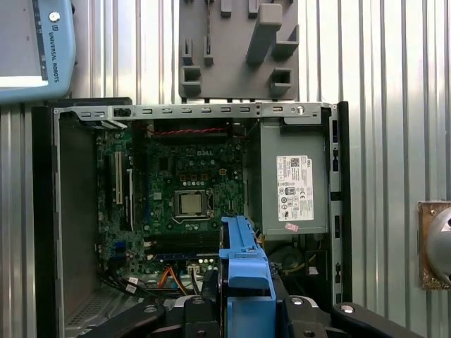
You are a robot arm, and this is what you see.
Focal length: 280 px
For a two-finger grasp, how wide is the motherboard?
approx. 24.4 centimetres
